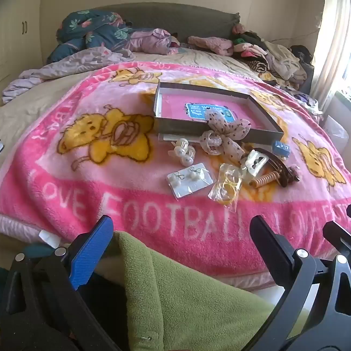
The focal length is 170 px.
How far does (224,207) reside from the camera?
0.247 meters

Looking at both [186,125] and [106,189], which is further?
[186,125]

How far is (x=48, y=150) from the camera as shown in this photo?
0.889 ft

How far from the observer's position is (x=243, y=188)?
0.272 metres

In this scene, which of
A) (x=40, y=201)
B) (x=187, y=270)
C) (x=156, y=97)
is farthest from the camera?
(x=156, y=97)

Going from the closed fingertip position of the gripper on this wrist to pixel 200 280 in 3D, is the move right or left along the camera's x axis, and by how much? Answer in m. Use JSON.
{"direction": "right", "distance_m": 0.021}

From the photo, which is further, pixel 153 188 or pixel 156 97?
pixel 156 97

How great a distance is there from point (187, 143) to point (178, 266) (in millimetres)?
185

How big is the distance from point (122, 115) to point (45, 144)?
0.194 m

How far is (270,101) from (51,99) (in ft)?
2.966

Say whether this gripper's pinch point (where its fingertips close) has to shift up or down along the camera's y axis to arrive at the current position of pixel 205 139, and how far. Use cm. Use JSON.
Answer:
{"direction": "up", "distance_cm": 9.2}

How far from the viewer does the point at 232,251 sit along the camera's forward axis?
212mm

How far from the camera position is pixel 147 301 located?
111mm

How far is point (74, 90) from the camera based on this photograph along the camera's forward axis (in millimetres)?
450

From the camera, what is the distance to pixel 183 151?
262 mm

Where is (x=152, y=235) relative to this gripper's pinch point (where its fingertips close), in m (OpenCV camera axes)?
(-0.036, 0.049, 0.083)

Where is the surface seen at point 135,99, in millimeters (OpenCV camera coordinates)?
(-110, -207, 415)

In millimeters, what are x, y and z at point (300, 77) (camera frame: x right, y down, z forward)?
(1394, -1092, 1222)

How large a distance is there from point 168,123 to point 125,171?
119 millimetres

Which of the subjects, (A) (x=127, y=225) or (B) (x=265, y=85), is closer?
(A) (x=127, y=225)

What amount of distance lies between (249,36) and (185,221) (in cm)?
212.3

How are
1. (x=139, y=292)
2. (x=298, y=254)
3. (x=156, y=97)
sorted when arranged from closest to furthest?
1. (x=298, y=254)
2. (x=139, y=292)
3. (x=156, y=97)

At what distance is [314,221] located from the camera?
0.233 m

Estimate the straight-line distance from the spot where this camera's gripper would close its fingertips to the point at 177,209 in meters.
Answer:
0.107

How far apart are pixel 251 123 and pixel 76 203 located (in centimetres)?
43.7

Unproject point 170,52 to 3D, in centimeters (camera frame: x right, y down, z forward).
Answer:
(-4.9, -97.1, 106.2)

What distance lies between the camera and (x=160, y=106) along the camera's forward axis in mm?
403
